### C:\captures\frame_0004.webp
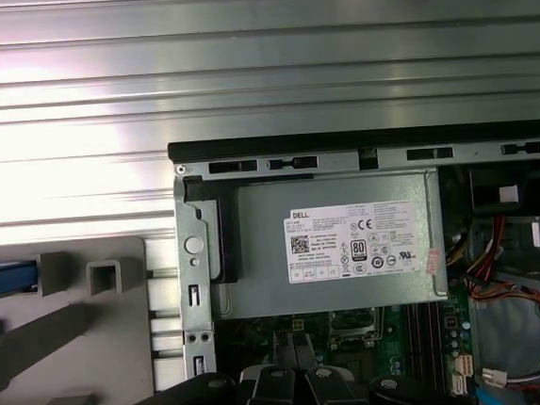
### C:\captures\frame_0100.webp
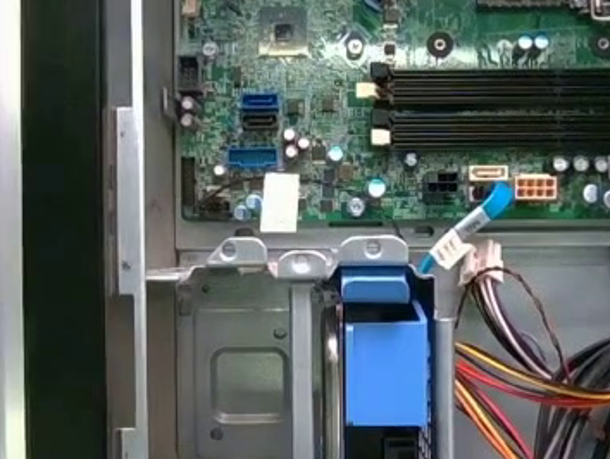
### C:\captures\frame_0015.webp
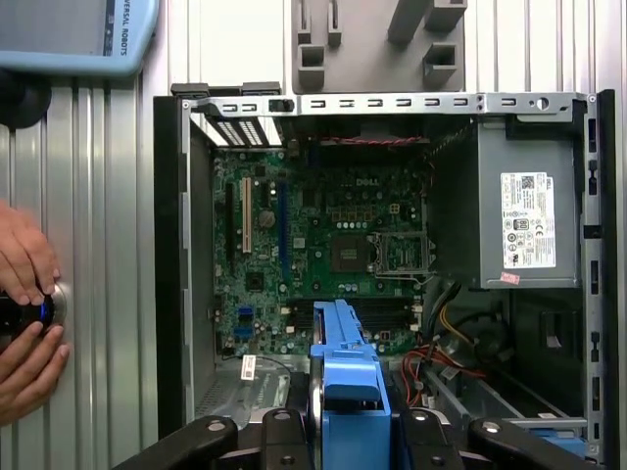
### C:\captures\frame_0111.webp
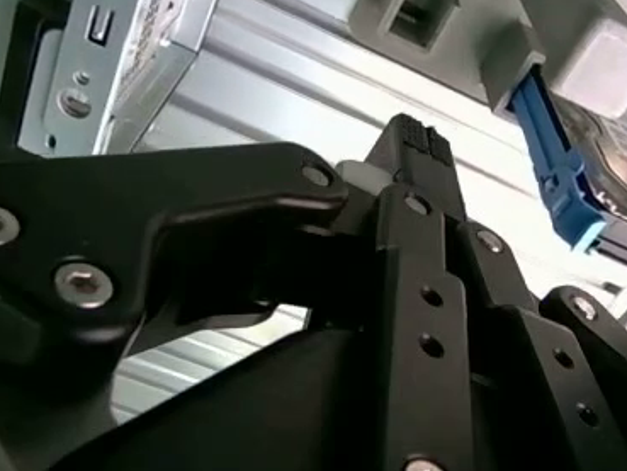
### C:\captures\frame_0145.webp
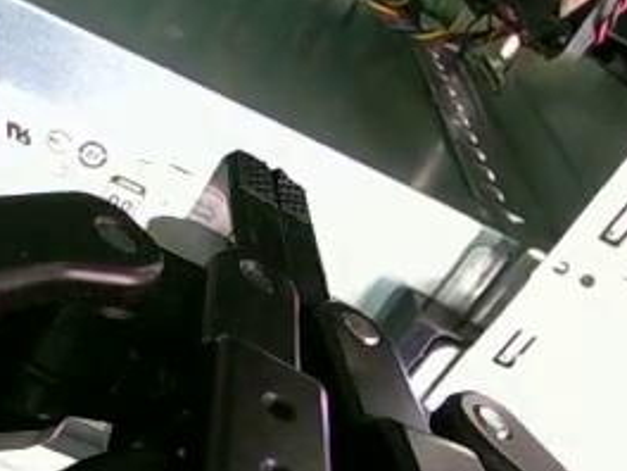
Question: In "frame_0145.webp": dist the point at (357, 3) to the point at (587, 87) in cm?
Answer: 10.6 cm

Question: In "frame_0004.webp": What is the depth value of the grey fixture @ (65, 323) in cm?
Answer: 32.5 cm

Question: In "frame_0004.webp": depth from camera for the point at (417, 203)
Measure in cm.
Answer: 22.1 cm

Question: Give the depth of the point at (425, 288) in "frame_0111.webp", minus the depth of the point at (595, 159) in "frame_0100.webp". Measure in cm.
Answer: -20.9 cm

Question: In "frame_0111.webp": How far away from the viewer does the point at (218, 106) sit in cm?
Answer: 39.1 cm

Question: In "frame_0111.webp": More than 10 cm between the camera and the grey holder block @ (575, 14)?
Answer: yes

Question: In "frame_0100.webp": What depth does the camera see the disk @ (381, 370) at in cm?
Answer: 17.2 cm

